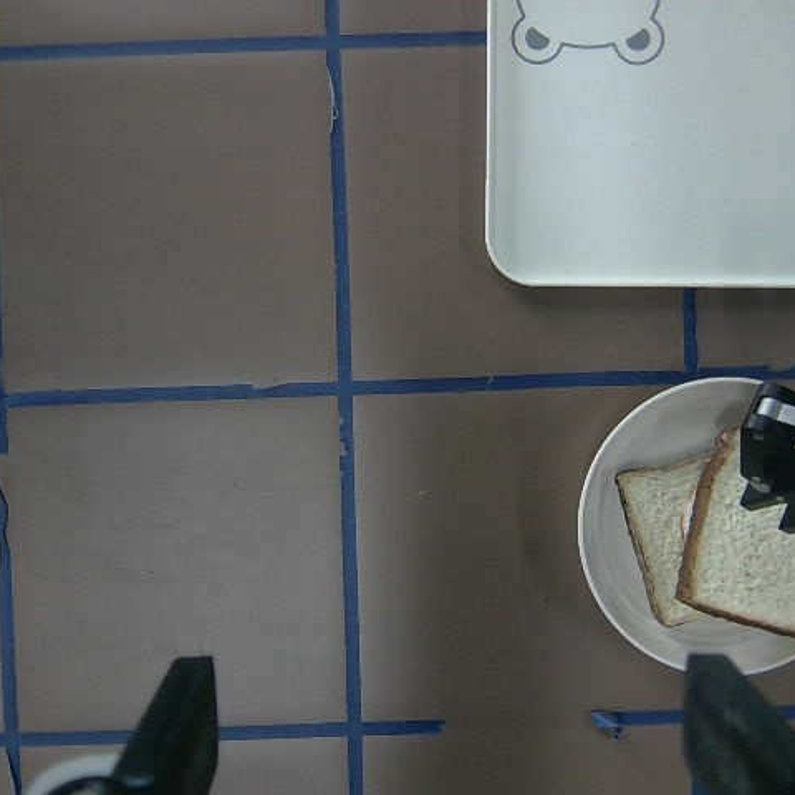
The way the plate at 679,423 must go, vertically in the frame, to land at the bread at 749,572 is down.
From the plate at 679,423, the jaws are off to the left as seen in the photo.
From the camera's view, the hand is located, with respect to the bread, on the left.
